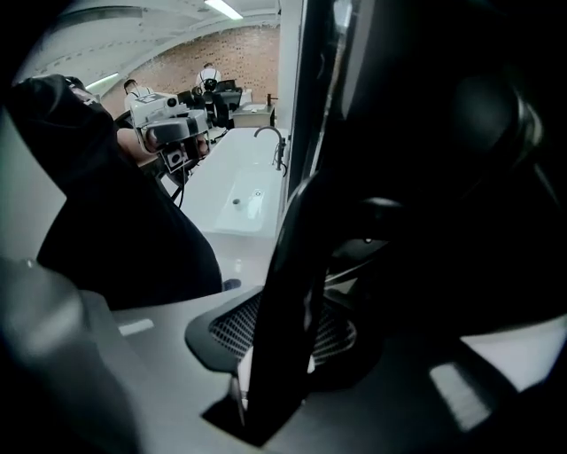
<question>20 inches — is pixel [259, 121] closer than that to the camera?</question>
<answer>No.</answer>
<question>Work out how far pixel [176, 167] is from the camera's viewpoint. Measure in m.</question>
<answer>0.209 meters.</answer>
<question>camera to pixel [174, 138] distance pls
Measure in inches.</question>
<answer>Close to 5.5 inches.</answer>
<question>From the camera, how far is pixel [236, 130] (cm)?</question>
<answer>I'd say 142.4 centimeters.</answer>
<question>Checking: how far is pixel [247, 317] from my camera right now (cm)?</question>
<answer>About 7.5 centimeters.</answer>
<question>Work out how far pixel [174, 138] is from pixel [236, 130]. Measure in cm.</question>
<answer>Roughly 169.5 centimeters.</answer>
